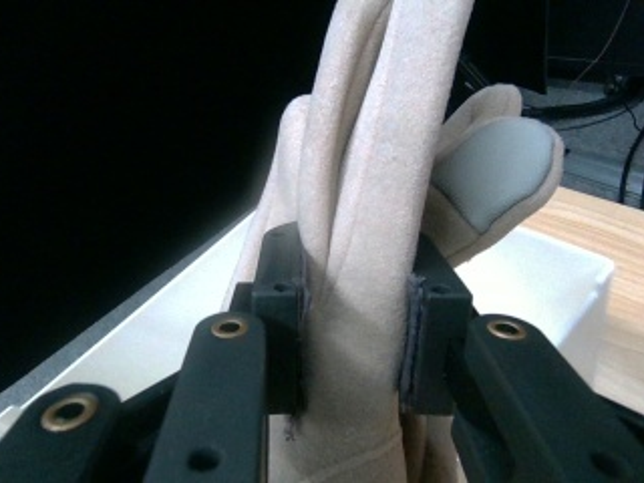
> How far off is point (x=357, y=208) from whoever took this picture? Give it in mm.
81
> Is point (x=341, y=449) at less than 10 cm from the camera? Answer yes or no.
Yes.
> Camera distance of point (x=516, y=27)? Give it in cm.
114.7
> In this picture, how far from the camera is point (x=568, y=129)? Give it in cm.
137.6
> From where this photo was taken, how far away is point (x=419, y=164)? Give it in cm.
7.9
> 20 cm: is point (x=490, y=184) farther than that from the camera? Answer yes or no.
No.
